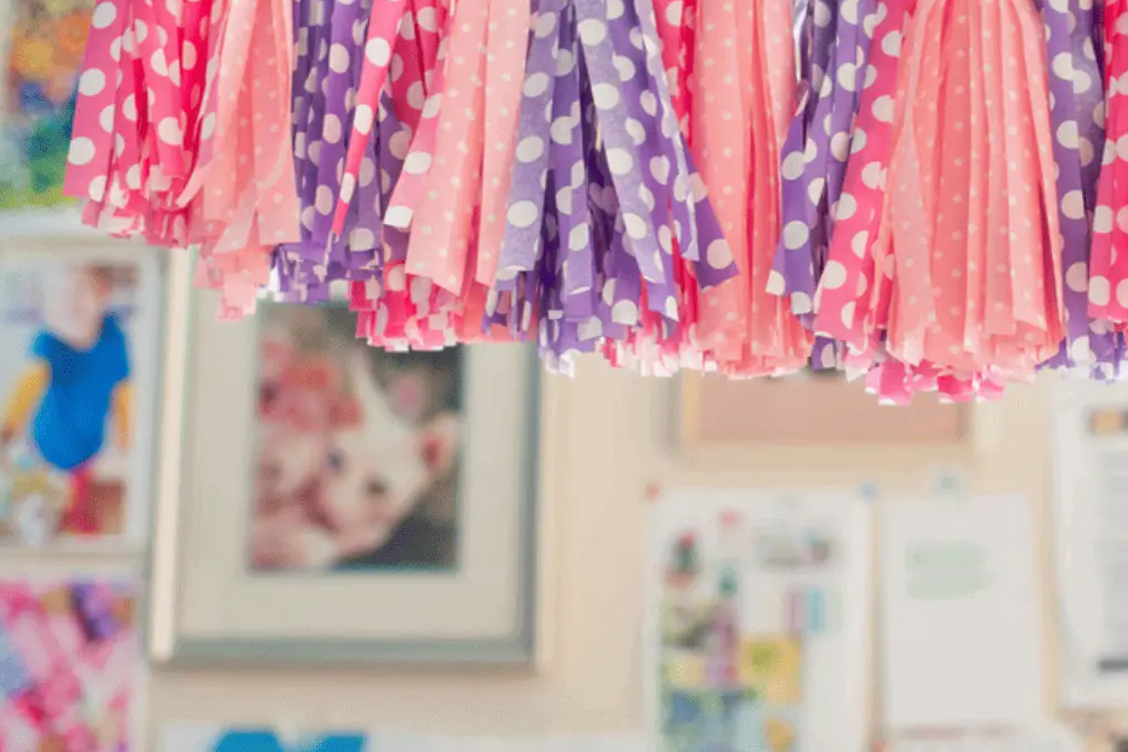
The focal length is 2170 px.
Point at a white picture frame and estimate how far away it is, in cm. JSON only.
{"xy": [344, 597], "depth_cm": 175.5}
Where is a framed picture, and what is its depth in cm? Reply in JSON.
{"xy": [345, 498], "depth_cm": 176.5}
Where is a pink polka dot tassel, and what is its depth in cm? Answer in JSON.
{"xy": [402, 87], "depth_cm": 115.3}
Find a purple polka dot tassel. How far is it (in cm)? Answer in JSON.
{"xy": [595, 141], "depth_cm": 113.2}
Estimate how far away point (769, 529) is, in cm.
172.3
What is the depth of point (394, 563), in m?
1.75
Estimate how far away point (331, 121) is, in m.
1.12
